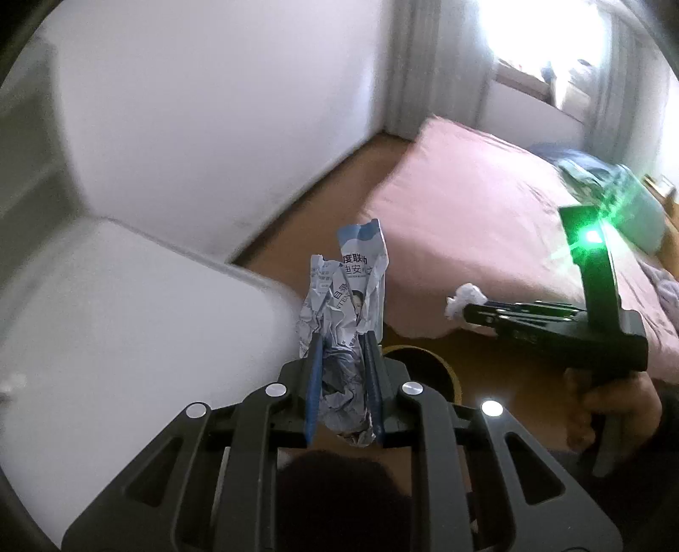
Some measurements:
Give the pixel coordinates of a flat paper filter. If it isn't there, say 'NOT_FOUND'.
NOT_FOUND
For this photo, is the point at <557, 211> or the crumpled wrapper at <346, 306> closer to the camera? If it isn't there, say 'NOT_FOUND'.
the crumpled wrapper at <346, 306>
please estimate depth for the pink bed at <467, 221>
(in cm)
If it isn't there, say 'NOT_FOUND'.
74.7 cm
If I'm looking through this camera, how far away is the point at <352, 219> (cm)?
144.9 cm
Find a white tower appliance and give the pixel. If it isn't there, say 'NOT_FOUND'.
NOT_FOUND
